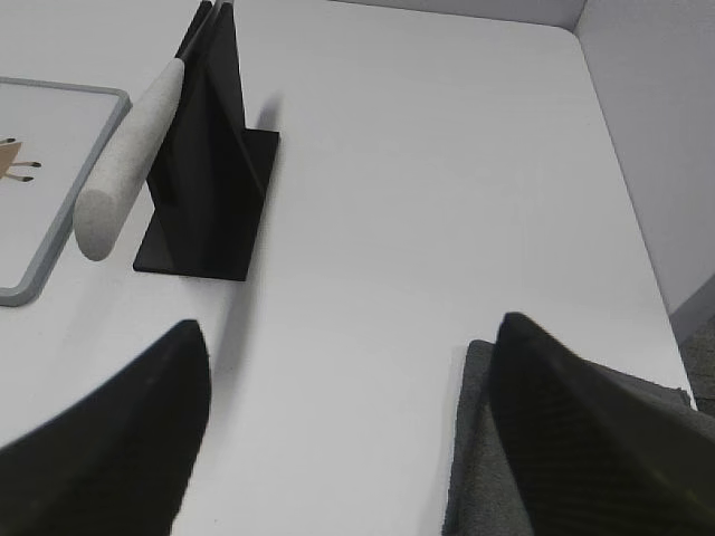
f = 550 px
How long would a straight line from the surface at (212,369) to the grey cloth at (492,481) be? No need to be exact.
Around 0.18 m.

How long would a straight line from the surface at (137,273) to the surface at (78,237) be? No need to be exact.
Around 0.16 m.

How long would a straight line from the surface at (218,494) to the surface at (470,350) be? No need to be exact.
Around 0.18 m.

How long would a straight line from the surface at (227,245) to the surface at (261,509) be? No need to be exact.
Around 0.18 m.

Is the grey cloth at (492,481) farther from the camera than the surface at (212,369), or is it the other way around?
The surface at (212,369) is the more distant one.

